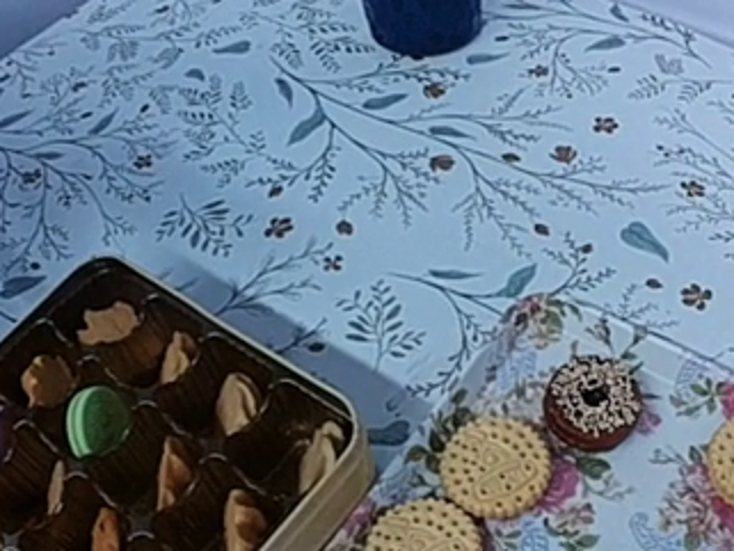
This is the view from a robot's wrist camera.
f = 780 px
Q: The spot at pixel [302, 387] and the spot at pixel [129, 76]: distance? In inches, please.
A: Approximately 14.9 in
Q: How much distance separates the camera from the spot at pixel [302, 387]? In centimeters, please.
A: Approximately 31.5 cm
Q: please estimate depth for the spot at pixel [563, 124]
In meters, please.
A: Approximately 0.477 m
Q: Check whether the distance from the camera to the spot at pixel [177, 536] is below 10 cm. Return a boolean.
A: False
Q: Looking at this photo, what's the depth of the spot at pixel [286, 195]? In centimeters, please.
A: Approximately 46.9 cm
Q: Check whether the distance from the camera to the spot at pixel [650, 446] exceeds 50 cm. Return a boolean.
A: False
